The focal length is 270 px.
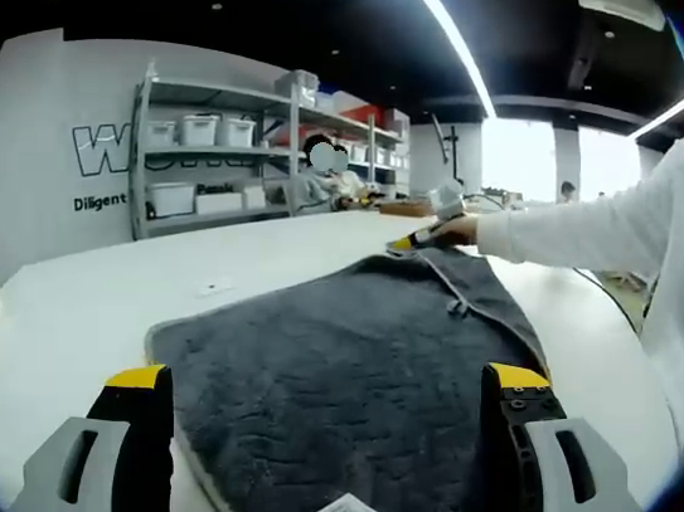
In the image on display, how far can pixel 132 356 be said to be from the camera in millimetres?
176

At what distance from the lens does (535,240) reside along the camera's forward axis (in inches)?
14.45

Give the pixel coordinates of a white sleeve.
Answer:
(583, 234)

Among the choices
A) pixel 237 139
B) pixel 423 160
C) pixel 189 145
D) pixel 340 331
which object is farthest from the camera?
pixel 423 160

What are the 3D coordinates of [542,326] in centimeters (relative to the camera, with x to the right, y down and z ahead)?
(23.9, 8.4, 24.4)

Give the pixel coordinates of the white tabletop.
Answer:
[82, 316]

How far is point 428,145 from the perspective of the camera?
5.687m

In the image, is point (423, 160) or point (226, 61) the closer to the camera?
point (226, 61)

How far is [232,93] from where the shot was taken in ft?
6.328

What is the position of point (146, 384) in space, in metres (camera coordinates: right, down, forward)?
(-0.075, 0.051, 0.075)

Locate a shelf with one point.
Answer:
(214, 159)

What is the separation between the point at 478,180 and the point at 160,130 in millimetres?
5975

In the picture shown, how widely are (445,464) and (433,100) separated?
5.879 m

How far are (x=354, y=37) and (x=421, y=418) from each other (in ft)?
11.520

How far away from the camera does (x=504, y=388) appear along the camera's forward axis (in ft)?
0.258

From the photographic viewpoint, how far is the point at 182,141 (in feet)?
5.575

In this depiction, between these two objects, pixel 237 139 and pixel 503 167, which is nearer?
pixel 237 139

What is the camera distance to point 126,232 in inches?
71.74

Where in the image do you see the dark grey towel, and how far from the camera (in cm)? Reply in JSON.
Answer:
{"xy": [345, 354], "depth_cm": 21.5}

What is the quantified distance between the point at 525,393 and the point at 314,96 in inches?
126.94

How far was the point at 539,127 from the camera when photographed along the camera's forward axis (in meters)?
4.163
